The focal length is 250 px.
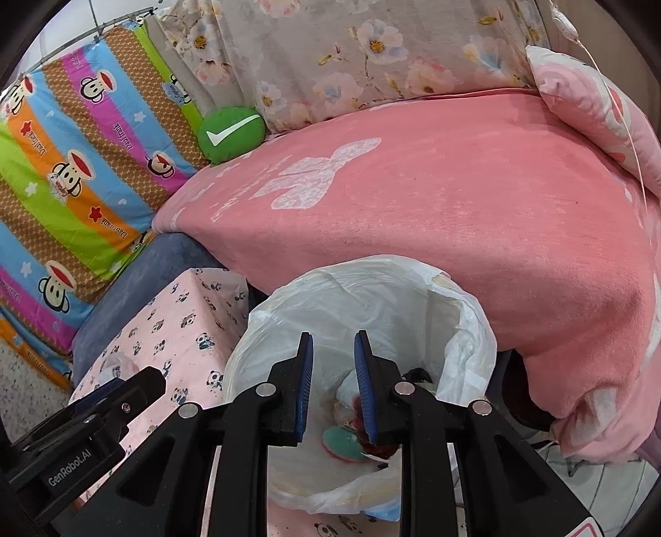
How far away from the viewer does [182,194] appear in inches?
37.33

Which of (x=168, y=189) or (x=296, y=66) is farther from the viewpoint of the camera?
(x=168, y=189)

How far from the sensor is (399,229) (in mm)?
274

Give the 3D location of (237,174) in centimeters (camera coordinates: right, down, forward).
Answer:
(-30.9, -33.7, 75.2)

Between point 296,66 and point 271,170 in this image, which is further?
point 296,66

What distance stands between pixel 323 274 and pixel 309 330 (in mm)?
81

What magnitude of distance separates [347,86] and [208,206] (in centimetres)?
65.0

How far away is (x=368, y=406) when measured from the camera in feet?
0.240

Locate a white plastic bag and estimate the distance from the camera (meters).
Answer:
[372, 289], 0.302 meters

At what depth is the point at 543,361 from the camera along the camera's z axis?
0.237 m

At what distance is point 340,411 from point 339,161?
0.457 m

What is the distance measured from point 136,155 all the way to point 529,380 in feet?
4.693

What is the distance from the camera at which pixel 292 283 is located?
0.986 feet

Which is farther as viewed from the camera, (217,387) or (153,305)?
(153,305)

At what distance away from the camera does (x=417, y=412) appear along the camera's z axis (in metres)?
0.064

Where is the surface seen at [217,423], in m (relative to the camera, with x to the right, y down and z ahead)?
(-0.037, 0.046, 0.066)

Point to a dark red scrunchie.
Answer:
(381, 451)

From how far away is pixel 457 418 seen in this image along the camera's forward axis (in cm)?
6.6

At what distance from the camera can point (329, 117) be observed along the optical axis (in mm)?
915
